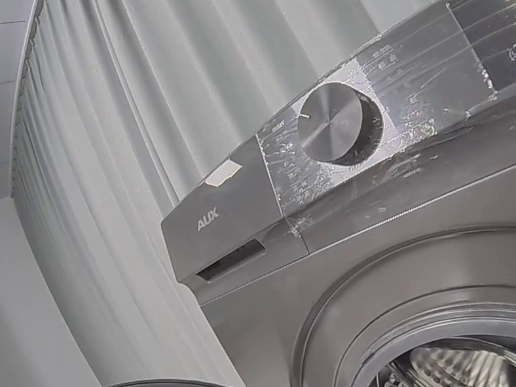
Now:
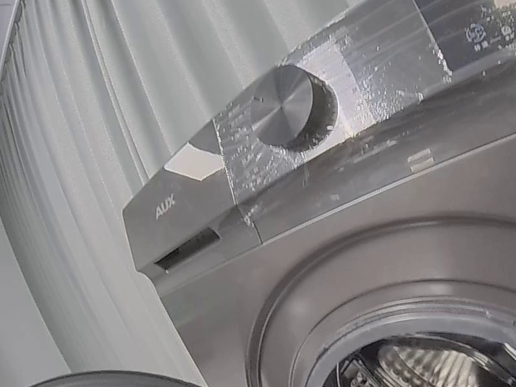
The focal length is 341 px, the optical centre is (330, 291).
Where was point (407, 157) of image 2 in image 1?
[454, 171]
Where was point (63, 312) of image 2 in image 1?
[89, 321]
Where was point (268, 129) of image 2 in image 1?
[316, 145]
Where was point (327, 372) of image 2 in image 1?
[372, 376]
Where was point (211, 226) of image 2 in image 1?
[257, 238]
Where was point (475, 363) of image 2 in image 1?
[505, 361]
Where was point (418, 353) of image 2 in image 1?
[448, 353]
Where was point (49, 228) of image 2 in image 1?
[73, 240]
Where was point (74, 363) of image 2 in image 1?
[104, 374]
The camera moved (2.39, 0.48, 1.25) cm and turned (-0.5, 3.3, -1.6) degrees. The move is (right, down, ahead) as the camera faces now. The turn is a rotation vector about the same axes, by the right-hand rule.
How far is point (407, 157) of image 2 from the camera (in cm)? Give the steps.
Same point in image 1: (454, 171)
Lens distortion: too large to triangulate
Depth ≈ 21.0 cm
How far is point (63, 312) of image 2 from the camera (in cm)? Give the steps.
Same point in image 1: (89, 321)
Lens distortion: too large to triangulate
Depth ≈ 246.6 cm
